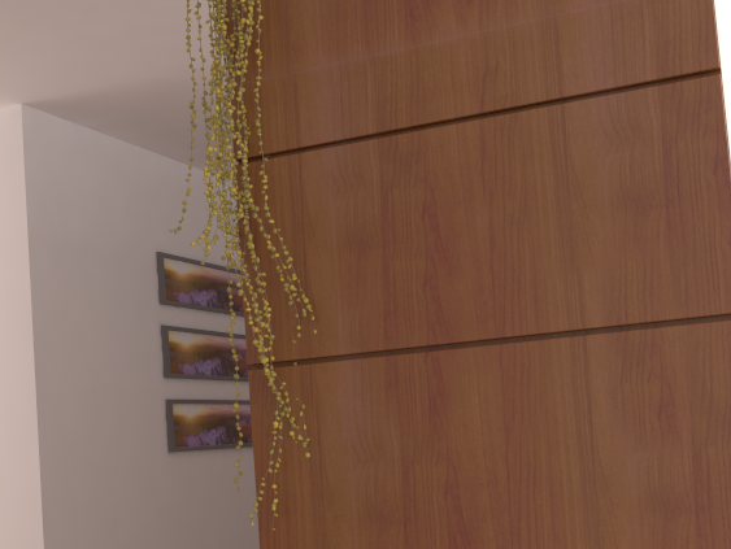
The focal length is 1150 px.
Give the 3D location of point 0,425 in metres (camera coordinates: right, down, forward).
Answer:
(-1.46, 0.60, 4.51)

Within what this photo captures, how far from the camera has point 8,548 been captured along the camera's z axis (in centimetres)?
444

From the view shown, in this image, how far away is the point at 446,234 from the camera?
6.78 ft

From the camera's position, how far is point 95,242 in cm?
498

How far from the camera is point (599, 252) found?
6.43 feet

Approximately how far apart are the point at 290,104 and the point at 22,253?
266 cm

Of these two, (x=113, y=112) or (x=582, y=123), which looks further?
(x=113, y=112)

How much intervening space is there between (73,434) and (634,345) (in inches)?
127

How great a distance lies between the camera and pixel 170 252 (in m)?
5.56

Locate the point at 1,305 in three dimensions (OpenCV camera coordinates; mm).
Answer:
(-1461, 124, 4572)

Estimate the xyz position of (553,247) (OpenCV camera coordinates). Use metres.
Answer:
(0.32, -0.05, 1.99)

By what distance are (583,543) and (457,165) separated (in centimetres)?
69

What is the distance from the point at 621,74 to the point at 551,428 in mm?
607

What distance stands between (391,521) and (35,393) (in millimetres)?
2770

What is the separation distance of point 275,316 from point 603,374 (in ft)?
2.04

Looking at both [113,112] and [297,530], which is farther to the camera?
[113,112]

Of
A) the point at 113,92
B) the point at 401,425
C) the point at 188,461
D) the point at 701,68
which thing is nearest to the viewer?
the point at 701,68

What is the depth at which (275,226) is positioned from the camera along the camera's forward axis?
86.5 inches

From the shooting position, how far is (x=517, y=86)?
205cm

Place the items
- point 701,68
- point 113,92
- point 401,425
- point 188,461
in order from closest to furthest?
point 701,68 < point 401,425 < point 113,92 < point 188,461

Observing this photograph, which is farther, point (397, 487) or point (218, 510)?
point (218, 510)

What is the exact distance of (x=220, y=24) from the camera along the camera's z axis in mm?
2224

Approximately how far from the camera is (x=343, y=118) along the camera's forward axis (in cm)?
217
